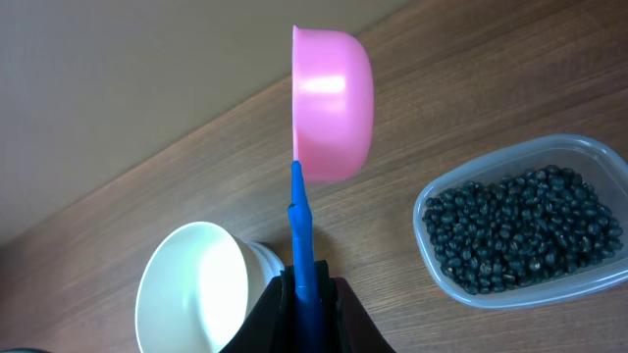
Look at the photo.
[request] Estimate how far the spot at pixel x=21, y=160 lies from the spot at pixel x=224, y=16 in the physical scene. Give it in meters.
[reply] 0.475 meters
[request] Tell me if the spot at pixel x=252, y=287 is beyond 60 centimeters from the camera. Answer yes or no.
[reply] no
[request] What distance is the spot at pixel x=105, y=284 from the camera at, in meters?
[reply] 0.576 meters
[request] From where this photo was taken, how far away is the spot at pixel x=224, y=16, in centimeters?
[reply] 42.1 centimeters
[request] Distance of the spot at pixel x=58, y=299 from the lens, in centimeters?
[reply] 63.0 centimeters
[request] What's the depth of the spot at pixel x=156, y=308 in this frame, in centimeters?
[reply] 38.7 centimeters
